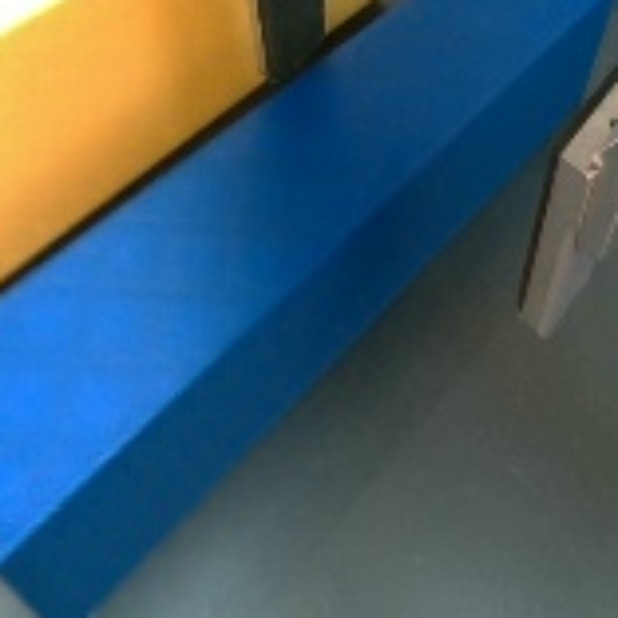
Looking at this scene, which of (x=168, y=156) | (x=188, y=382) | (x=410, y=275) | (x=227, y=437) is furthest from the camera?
(x=168, y=156)

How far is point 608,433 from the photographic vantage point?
15.4 centimetres

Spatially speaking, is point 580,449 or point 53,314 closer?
point 53,314

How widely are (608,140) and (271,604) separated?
100mm

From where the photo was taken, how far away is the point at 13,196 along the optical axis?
0.162 m

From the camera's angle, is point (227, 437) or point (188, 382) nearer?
point (188, 382)

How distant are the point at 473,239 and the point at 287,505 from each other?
8.2cm

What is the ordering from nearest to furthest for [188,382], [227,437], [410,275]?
[188,382] → [227,437] → [410,275]

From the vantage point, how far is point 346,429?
0.511 ft

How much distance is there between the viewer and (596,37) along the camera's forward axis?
18.8cm

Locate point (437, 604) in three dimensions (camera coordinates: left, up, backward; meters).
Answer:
(-0.029, -0.049, -0.137)

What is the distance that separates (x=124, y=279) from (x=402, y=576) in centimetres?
7.8

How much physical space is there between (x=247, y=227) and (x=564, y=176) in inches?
2.61

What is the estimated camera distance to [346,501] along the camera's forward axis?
14.8 centimetres

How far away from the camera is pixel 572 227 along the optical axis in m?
0.118

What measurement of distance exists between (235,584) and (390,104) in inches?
3.65

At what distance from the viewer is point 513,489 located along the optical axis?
14.8 centimetres

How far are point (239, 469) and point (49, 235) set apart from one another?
0.074 meters

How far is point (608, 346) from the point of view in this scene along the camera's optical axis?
6.50 inches

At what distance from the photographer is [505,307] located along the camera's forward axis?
17.1 cm

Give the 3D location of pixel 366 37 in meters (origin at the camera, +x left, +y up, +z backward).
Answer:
(-0.016, 0.055, -0.165)

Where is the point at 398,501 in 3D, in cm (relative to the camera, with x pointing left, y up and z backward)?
(-2.1, -3.4, -14.7)
